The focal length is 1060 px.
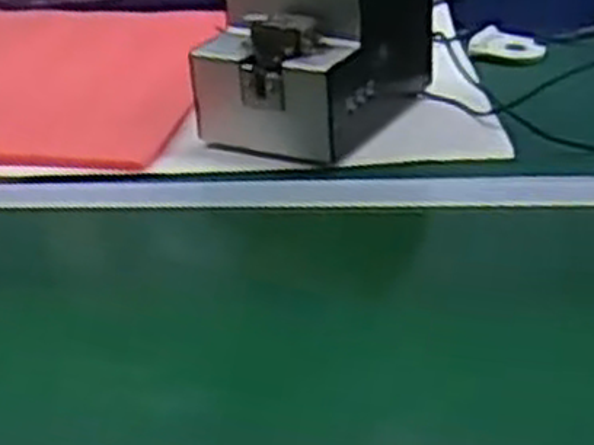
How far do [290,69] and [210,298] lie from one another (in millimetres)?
659

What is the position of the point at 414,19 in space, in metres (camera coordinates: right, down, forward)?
(0.097, -0.168, 0.895)

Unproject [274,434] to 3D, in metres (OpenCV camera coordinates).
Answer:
(-0.030, 0.285, 1.415)

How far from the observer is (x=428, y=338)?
132.1 cm

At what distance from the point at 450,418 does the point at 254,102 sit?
2.105 feet

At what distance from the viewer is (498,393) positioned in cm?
130.8

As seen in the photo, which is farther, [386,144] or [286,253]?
[286,253]

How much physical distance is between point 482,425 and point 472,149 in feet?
1.915

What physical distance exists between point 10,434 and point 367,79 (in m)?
0.873

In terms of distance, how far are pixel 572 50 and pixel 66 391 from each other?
825mm

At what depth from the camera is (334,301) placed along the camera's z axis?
1.354 meters

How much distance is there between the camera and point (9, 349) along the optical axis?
4.738 ft

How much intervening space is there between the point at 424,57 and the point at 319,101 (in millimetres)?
170

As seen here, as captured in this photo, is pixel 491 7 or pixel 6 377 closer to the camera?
pixel 491 7

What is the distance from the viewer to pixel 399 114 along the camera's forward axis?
2.898 ft

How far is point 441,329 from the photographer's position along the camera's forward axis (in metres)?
1.314

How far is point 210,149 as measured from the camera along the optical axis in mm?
851

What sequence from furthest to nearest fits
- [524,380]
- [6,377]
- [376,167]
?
1. [6,377]
2. [524,380]
3. [376,167]

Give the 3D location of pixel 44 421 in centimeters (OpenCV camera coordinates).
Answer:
(-35.2, 27.6, 146.0)

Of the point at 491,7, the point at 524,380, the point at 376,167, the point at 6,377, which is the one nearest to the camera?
the point at 376,167

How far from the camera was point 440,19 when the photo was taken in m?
1.115

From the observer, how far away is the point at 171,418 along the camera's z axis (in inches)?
56.92

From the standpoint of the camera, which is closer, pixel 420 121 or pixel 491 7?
pixel 420 121
